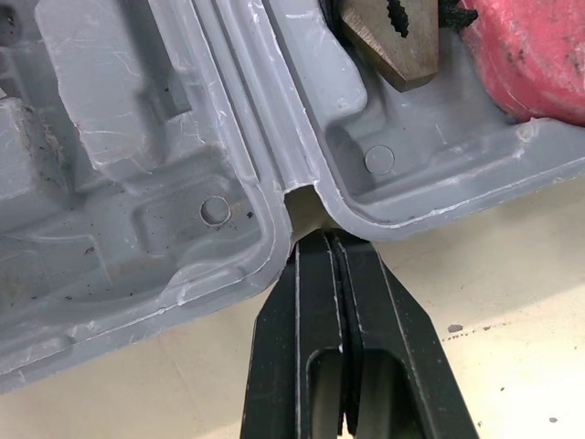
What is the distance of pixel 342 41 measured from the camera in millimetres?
90

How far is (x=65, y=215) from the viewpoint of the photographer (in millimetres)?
98

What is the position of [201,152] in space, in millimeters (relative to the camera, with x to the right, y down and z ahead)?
(-23, -18, 91)

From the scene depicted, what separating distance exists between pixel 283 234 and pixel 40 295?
0.237 feet

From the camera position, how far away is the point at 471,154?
9.1 cm

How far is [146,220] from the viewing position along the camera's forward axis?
99mm

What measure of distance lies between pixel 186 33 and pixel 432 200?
0.231 ft

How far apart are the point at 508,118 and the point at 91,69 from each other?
107 millimetres

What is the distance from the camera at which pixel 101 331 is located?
8.7 centimetres

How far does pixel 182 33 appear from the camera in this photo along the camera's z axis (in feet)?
0.279

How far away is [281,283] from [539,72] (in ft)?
0.250

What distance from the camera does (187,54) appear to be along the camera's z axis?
0.280 feet

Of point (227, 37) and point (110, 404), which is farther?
point (110, 404)

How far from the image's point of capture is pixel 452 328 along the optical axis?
103mm

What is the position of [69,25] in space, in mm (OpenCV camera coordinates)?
(-55, -48, 86)

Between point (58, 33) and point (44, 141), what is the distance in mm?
27

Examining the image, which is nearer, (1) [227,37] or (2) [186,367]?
(1) [227,37]

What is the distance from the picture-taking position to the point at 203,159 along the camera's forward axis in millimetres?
93

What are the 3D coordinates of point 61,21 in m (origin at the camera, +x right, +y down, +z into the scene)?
(-0.057, -0.049, 0.086)

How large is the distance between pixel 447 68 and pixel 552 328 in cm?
8.1
